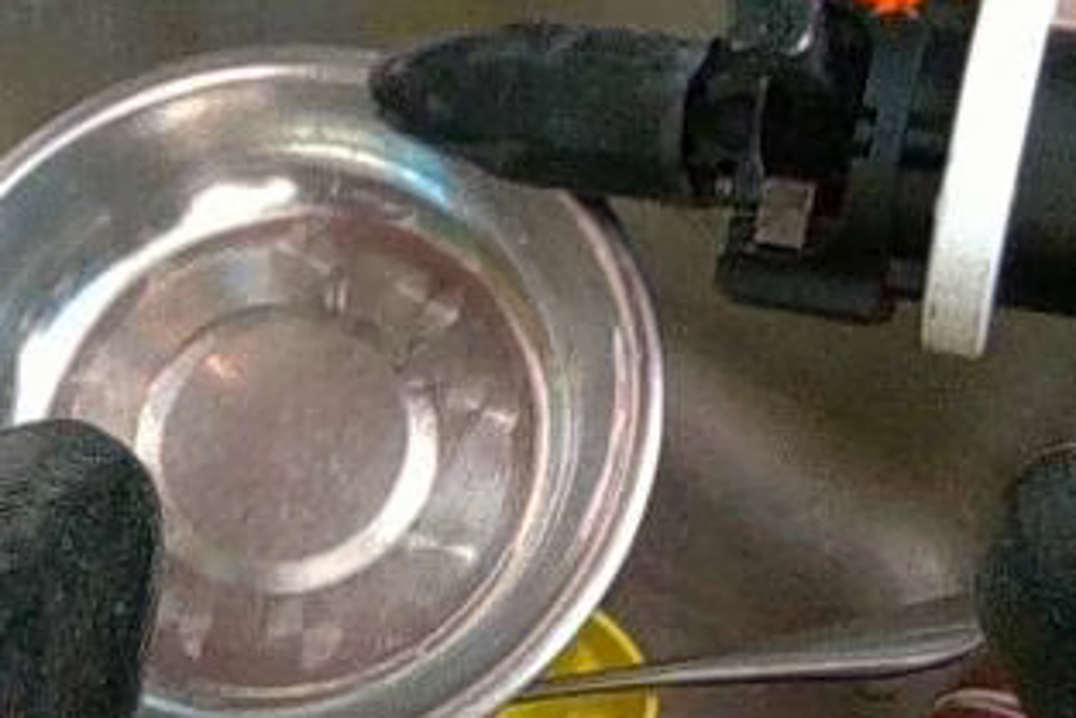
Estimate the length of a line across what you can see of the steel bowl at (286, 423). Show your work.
Actual size ≈ 13.4 cm
Opposite edges: (20, 149), (535, 679)
Size in pixels = √((535 - 20)² + (679 - 149)²) = 739 px
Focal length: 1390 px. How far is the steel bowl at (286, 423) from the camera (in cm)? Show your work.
Distance from the camera = focal length × actual size / size in pixels = 1390 × 13.4 / 739 = 25.2 cm
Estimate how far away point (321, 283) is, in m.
0.28
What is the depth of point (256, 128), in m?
0.27
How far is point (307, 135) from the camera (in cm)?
27.4
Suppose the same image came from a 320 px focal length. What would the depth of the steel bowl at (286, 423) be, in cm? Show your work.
Distance from the camera = focal length × actual size / size in pixels = 320 × 13.4 / 739 = 5.8 cm
